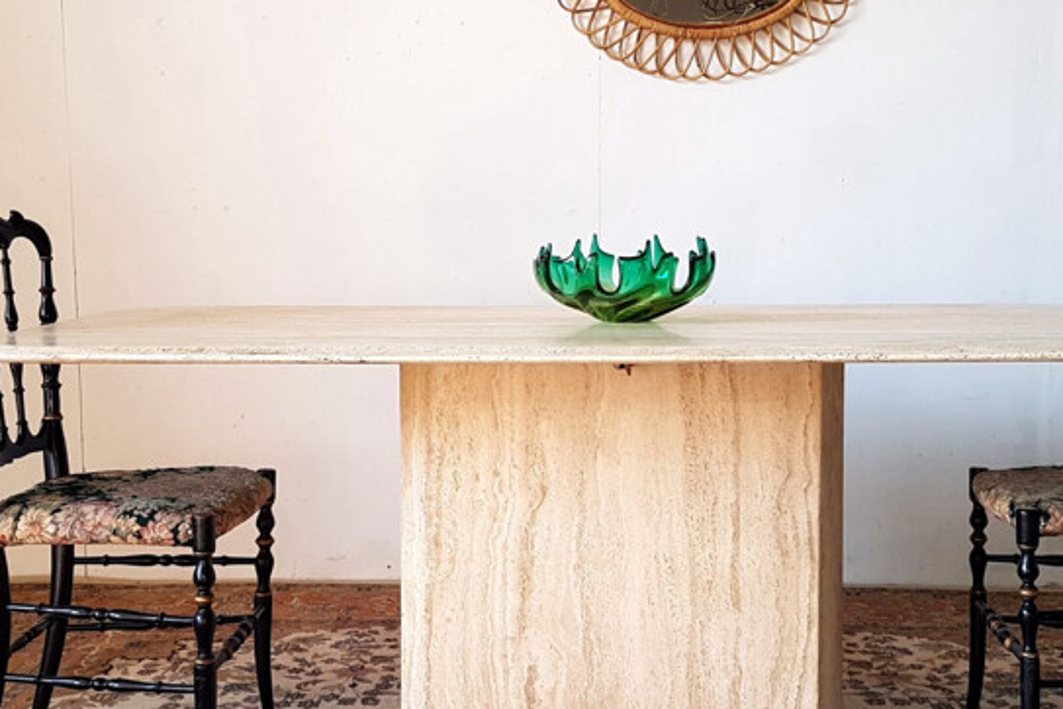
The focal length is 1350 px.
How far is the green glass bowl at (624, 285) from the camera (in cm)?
227.3
